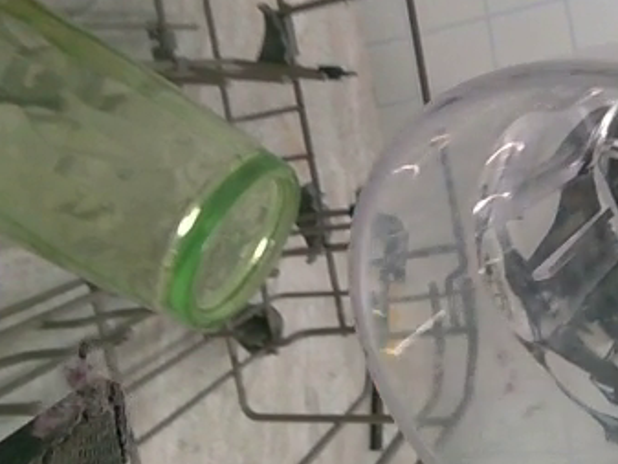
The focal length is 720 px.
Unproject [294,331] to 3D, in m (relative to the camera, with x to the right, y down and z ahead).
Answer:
(-0.010, 0.073, 0.548)

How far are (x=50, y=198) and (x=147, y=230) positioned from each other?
0.036 meters

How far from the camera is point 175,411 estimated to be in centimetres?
42.8

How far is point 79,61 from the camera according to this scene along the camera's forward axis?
23.7 centimetres

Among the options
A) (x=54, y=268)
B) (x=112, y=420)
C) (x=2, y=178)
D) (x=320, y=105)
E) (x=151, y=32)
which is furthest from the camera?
(x=320, y=105)

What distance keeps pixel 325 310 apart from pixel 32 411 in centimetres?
28.2

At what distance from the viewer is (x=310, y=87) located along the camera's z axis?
2.009 feet

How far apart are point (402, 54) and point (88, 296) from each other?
52.0 cm

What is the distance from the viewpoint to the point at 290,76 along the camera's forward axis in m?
0.421

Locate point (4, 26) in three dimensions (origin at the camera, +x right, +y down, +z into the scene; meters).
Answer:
(-0.103, -0.070, 0.247)

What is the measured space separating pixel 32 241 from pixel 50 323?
0.118 metres

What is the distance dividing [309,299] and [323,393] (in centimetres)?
7.4

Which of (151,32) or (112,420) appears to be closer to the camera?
(112,420)

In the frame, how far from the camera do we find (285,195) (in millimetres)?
242

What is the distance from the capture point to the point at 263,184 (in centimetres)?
22.7

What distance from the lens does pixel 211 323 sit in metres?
0.238

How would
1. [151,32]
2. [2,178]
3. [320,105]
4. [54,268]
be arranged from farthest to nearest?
[320,105], [151,32], [54,268], [2,178]

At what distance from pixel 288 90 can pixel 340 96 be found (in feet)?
0.306

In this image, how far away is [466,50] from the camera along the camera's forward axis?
753 mm

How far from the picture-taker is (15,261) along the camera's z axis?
1.137 ft

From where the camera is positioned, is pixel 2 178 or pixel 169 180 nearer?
pixel 169 180

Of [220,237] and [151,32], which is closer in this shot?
[220,237]

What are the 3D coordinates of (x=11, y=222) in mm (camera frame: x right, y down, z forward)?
(-95, -3, 240)
